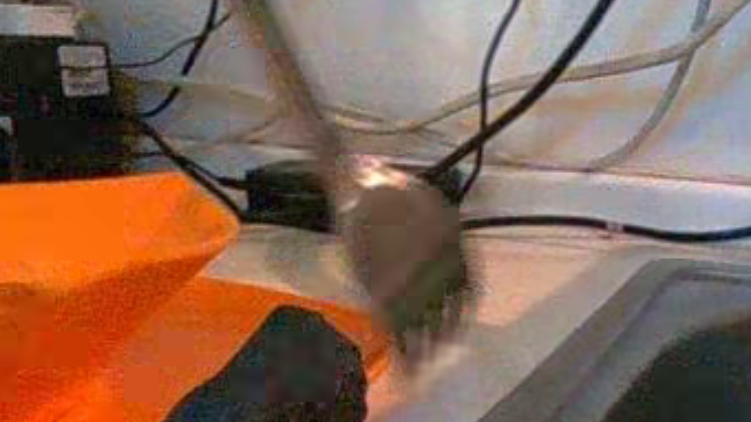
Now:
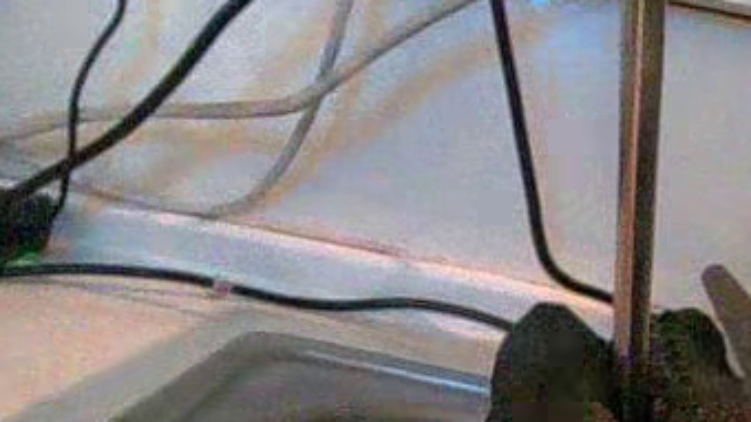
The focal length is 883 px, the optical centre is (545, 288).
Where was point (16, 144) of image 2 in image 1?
[434, 127]
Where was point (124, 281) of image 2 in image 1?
[532, 232]
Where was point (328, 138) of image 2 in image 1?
[695, 85]
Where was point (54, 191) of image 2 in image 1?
[468, 162]
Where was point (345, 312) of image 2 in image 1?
[724, 242]
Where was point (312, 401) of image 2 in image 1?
[726, 308]
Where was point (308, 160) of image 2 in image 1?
[679, 107]
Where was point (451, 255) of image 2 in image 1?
out of view
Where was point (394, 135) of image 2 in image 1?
out of view
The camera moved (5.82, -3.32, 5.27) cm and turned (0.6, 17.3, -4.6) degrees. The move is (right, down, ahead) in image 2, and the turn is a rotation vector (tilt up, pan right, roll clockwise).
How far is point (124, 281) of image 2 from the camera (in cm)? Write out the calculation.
In image 1: (532, 232)
Lens distortion: small
With the camera's turn undone = (532, 232) rotated by (-0.6, -17.3, 4.6) degrees = (261, 227)
Shift in x = 261 - 124 = 137 px
Pixels from centre = 261 - 545 = -284 px
Depth = (focal length · move right - pixels from centre · move ahead) / shift = (883 · 5.82 - (-284) · 5.27) / 137 = (5139.06 - (-1496.68)) / 137 = 6635.74 / 137 = 48.4 cm
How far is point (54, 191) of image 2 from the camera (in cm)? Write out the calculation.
In image 1: (468, 162)
Lens distortion: small
With the camera's turn undone = (468, 162) rotated by (-0.6, -17.3, 4.6) degrees = (195, 145)
Shift in x = 195 - 54 = 141 px
Pixels from centre = 195 - 545 = -350 px
Depth = (focal length · move right - pixels from centre · move ahead) / shift = (883 · 5.82 - (-350) · 5.27) / 141 = (5139.06 - (-1844.5)) / 141 = 6983.56 / 141 = 49.5 cm
